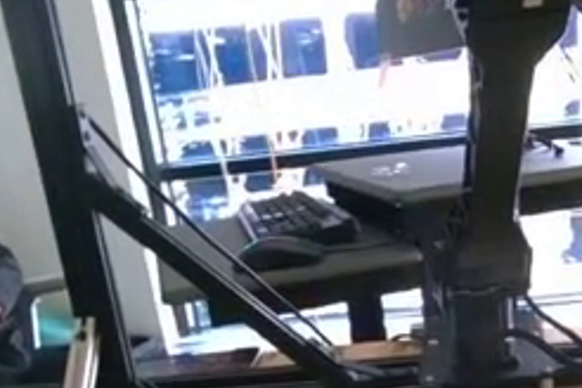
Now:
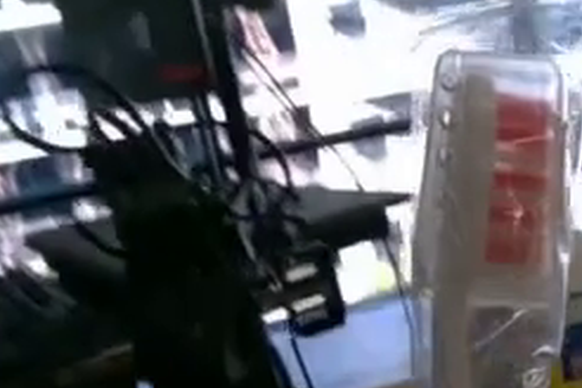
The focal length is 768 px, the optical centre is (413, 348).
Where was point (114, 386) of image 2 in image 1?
[371, 288]
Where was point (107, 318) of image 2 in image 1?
[372, 230]
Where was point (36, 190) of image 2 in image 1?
[319, 147]
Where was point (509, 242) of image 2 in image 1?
moved
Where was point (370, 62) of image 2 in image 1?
out of view
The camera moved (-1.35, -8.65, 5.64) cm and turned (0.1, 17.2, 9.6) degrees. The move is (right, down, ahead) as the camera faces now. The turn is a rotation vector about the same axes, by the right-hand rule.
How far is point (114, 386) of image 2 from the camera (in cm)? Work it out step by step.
Same point in image 1: (371, 288)
Lens distortion: small
Without the rotation = (371, 288) rotated by (-0.1, -17.2, -9.6) degrees = (119, 314)
Shift in y = 314 - 386 = -72 px
Pixels from centre = 314 - 348 = -34 px
Depth = (focal length * move down - pixels from centre * move ahead) / shift = (768 * (-8.65) - (-34) * 5.64) / (-72) = (-6643.2 - (-191.76)) / (-72) = -6451.44 / (-72) = 89.6 cm
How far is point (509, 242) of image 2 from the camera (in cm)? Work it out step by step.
Same point in image 1: it moved, so can't triangulate
Estimated depth: about 10.3 cm
